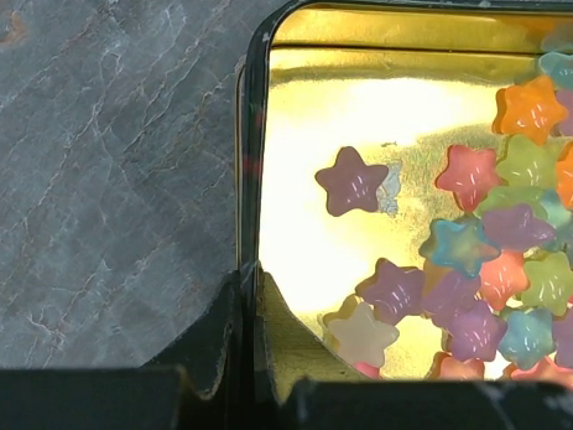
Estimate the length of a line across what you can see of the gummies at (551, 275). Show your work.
Physical size ≈ 1.9 cm
Edge pixels: (546, 308), (555, 251)
Size in pixels = √((555 − 546)² + (308 − 251)²) = 58 px
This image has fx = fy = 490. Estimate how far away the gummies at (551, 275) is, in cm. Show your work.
Depth = focal length × physical size / size in pixels = 490 × 1.9 / 58 = 16.1 cm
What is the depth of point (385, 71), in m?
0.158
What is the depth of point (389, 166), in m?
0.159
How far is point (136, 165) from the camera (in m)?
0.217
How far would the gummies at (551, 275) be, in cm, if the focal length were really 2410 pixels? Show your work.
Depth = focal length × physical size / size in pixels = 2410 × 1.9 / 58 = 78.9 cm
